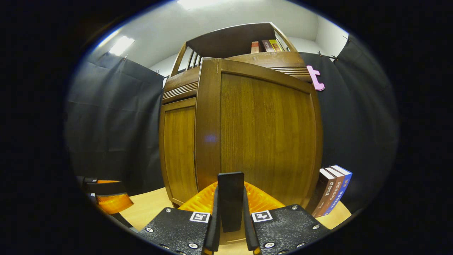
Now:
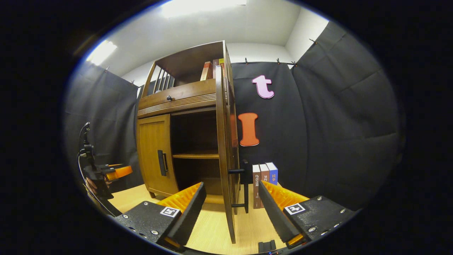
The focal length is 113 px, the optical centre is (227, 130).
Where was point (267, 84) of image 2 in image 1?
[316, 75]
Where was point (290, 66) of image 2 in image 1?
[331, 60]
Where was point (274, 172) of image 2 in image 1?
[348, 177]
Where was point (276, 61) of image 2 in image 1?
[318, 54]
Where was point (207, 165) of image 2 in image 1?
hidden
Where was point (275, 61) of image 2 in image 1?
[317, 53]
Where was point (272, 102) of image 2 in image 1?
[324, 95]
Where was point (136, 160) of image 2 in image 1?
[158, 156]
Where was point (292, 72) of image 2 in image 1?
[336, 66]
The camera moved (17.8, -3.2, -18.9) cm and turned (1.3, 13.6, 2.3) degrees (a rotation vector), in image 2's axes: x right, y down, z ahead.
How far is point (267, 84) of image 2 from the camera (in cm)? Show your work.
In image 1: (316, 75)
Lens distortion: too large to triangulate
Estimated depth ≈ 99.3 cm
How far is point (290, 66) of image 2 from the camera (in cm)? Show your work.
In image 1: (331, 60)
Lens distortion: too large to triangulate
Estimated depth ≈ 97.8 cm
